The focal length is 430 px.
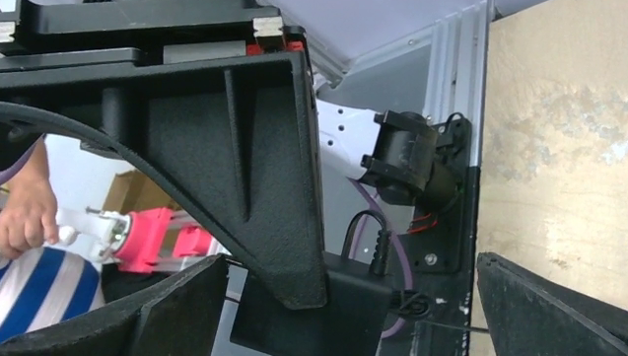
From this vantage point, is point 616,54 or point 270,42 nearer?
point 270,42

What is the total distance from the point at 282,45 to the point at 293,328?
0.298 ft

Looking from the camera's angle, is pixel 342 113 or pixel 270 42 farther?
pixel 342 113

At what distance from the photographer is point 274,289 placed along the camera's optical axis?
0.448 ft

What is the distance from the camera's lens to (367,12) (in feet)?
2.18

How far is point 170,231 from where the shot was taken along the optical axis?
0.98m

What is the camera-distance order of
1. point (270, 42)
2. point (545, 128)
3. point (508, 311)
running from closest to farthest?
point (508, 311), point (270, 42), point (545, 128)

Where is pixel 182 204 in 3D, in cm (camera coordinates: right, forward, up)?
(-4.1, 14.0, -0.8)

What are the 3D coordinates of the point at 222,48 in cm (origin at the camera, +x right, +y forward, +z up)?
(-2.8, 13.5, 4.0)

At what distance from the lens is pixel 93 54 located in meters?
0.14

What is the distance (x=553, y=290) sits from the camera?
0.09 m

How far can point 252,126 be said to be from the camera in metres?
0.14

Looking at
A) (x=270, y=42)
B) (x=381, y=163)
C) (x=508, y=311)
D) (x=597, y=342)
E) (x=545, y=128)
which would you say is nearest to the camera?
(x=597, y=342)

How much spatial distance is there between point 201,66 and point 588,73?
0.46 metres

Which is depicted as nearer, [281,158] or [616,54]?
[281,158]

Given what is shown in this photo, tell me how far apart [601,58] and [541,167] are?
0.14 metres

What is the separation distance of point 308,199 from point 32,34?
3.79 inches

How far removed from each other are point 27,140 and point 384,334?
0.41 m

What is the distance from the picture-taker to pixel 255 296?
0.14 meters

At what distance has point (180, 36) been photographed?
0.14 meters

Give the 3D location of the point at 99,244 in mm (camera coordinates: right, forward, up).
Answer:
(-443, 940, -136)

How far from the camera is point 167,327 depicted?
0.10 metres

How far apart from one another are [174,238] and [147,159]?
2.900 ft
